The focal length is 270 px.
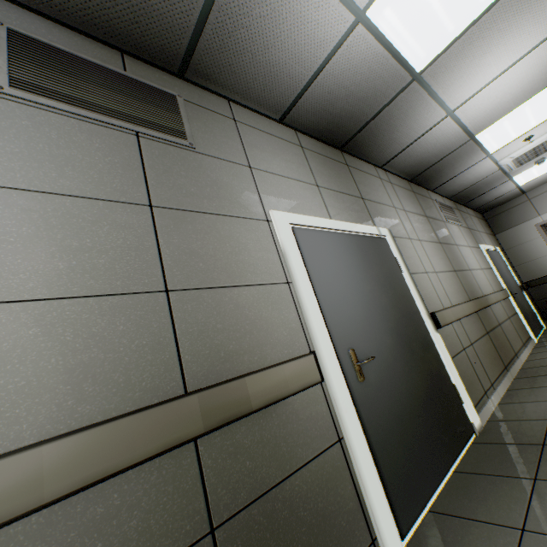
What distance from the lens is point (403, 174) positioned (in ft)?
14.4

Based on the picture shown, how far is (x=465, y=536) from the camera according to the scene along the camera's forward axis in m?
1.48

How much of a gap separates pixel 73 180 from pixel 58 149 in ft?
0.58

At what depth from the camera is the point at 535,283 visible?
23.4 feet

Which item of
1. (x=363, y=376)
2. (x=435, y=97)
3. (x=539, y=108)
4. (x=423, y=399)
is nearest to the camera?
(x=363, y=376)

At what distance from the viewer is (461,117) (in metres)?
3.46

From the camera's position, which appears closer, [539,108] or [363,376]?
[363,376]

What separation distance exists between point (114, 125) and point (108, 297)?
3.34 feet

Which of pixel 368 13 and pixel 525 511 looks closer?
pixel 525 511

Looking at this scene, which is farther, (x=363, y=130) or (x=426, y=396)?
(x=363, y=130)

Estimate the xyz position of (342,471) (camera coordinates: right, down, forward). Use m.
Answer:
(0.38, 1.09, 1.50)

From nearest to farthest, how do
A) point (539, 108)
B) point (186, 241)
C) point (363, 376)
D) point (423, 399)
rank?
point (186, 241) < point (363, 376) < point (423, 399) < point (539, 108)

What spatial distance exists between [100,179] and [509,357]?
5427 millimetres

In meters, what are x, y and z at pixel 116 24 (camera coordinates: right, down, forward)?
(-0.95, -1.50, 1.65)

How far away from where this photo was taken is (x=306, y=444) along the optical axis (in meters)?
1.43

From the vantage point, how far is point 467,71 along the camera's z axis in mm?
2789

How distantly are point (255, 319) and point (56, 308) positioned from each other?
90 centimetres

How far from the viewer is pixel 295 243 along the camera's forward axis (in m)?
2.04

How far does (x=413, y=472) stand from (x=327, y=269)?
1478mm

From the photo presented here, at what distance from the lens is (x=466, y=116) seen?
347 centimetres

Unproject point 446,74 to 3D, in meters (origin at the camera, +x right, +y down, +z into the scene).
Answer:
(1.74, -2.00, 2.75)

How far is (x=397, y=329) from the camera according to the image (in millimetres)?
2432

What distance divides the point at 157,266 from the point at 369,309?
1706 mm
